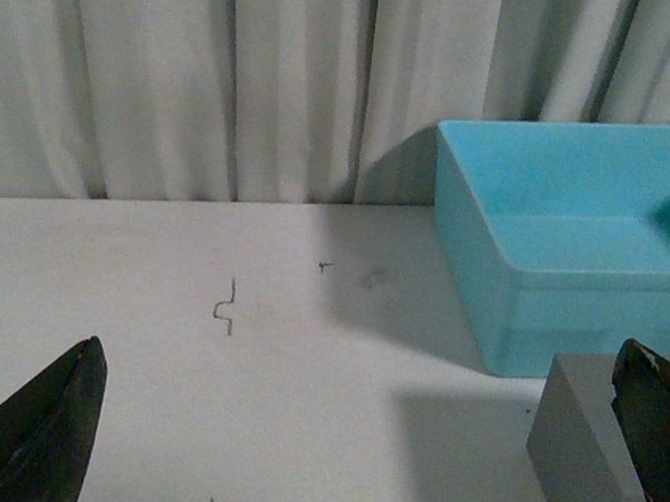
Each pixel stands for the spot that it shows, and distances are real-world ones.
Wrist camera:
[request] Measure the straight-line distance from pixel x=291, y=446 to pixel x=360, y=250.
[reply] 22.7 cm
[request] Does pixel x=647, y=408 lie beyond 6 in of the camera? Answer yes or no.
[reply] no
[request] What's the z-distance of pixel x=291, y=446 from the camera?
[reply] 40.4 cm
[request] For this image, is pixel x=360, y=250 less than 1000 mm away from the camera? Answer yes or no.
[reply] yes
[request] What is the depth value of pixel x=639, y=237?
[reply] 62.9 cm
